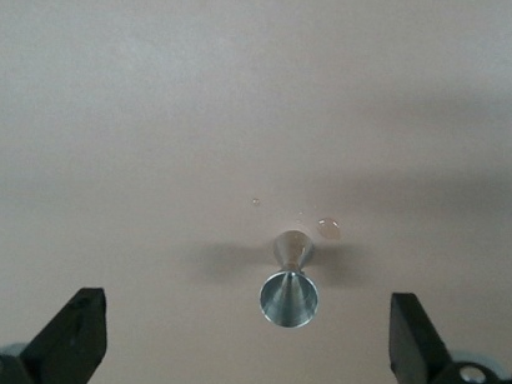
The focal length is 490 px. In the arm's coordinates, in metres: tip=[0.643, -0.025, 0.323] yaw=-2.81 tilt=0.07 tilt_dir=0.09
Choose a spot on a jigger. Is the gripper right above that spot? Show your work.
Jigger: pixel (287, 292)
Where the gripper would land: (291, 169)
Error right in the image ≈ 0.000 m
Error up in the image ≈ -0.088 m
Image right, in the arm's axes = (cos(yaw), sin(yaw)) = (cos(-2.81), sin(-2.81)) = (-0.946, -0.326)
Image up, in the arm's axes = (-sin(yaw), cos(yaw)) = (0.326, -0.946)
Move = error right * image right + error up * image up = 0.000 * (-0.946, -0.326) + (-0.088) * (0.326, -0.946) = (-0.029, 0.083) m
New position = tip + move = (0.643, -0.025) + (-0.029, 0.083) = (0.614, 0.058) m
Distance to move = sqrt((-0.029)^2 + 0.083^2) = 0.088 m
Lined up (within 0.02 m)? 0.088 >= 0.02, so no
